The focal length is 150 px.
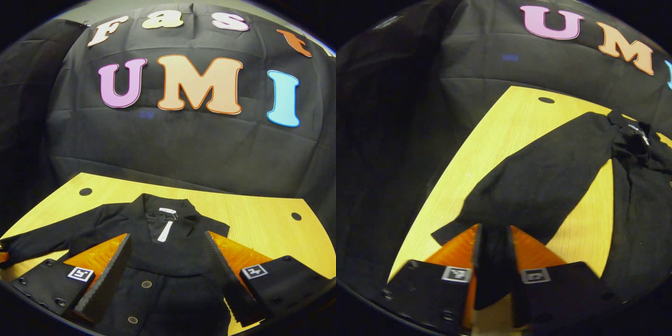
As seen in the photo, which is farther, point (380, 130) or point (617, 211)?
point (380, 130)

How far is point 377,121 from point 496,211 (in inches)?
18.21

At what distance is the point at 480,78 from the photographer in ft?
2.14

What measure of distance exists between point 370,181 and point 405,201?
8.01 inches

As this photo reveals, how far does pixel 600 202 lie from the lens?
0.529 ft

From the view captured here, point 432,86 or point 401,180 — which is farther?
point 432,86

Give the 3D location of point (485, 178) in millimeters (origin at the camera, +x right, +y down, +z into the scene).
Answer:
(-23, 14, 181)

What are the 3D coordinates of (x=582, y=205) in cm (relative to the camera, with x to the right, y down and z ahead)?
(9.7, 5.2, 15.9)

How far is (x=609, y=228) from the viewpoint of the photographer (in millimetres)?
134

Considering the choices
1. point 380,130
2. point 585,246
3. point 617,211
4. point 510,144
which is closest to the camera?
point 585,246

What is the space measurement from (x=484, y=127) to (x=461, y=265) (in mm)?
253

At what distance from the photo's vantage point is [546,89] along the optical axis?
2.076 feet

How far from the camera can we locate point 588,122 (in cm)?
30.8

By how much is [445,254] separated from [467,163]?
0.14 meters

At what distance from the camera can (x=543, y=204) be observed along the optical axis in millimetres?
159

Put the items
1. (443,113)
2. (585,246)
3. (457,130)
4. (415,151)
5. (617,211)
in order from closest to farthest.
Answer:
(585,246)
(617,211)
(415,151)
(443,113)
(457,130)

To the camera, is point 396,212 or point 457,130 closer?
point 396,212

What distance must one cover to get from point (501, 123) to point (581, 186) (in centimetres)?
19.7

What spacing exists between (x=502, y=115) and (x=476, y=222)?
256 millimetres

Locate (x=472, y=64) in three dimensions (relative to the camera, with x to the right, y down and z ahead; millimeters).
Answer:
(-158, -624, 590)

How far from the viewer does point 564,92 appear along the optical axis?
0.61 m

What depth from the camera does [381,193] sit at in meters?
0.36

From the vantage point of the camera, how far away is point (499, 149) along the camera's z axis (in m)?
0.22
